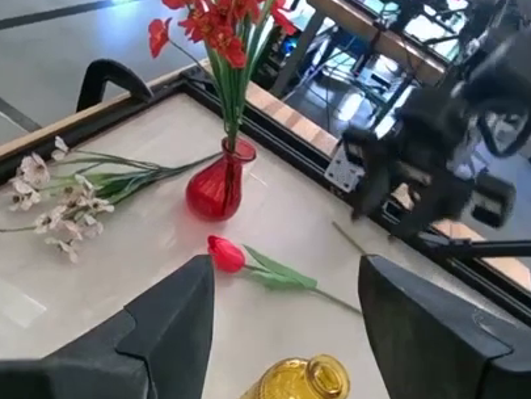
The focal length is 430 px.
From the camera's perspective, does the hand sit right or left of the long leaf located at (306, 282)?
left
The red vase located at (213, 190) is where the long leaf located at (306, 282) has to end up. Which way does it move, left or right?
left
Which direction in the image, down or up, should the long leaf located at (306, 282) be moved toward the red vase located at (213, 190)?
up
